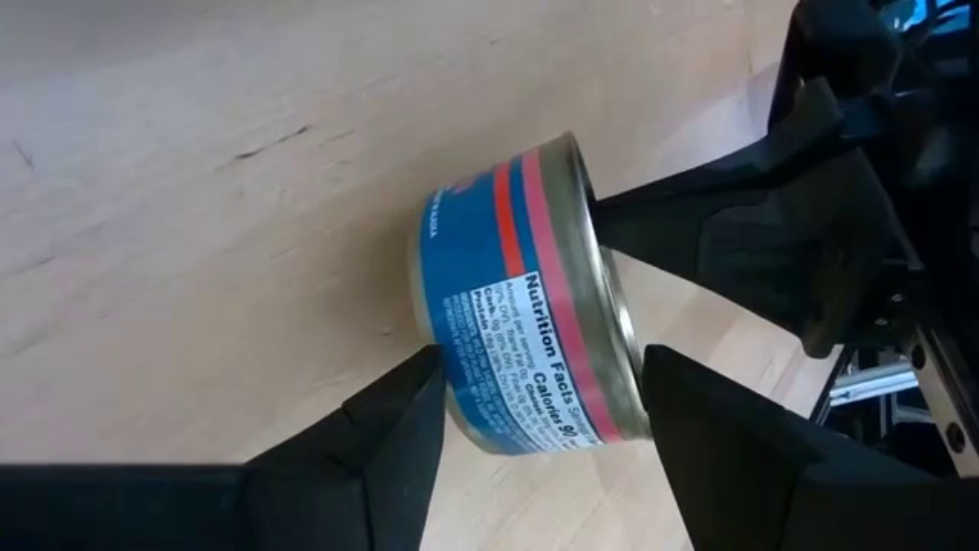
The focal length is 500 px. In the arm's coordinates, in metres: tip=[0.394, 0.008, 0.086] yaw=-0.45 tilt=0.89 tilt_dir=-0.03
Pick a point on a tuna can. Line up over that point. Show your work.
Tuna can: pixel (522, 312)
Where the gripper would land: (539, 368)
Gap right in the picture ~ -0.003 m
Gap up in the picture ~ 0.012 m
Picture right, in the arm's axes = (cos(yaw), sin(yaw)) = (cos(-0.45), sin(-0.45)) = (0.900, -0.435)
Picture up, in the arm's axes = (-sin(yaw), cos(yaw)) = (0.435, 0.900)
Move = gap right * picture right + gap up * picture up = -0.003 * (0.900, -0.435) + 0.012 * (0.435, 0.900) = (0.003, 0.012) m
Goal = tip + move = (0.394, 0.008) + (0.003, 0.012) = (0.397, 0.020) m
Length of the move = sqrt(0.003**2 + 0.012**2) = 0.012 m
Lined up already (within 0.02 m)? 0.012 < 0.02, so yes
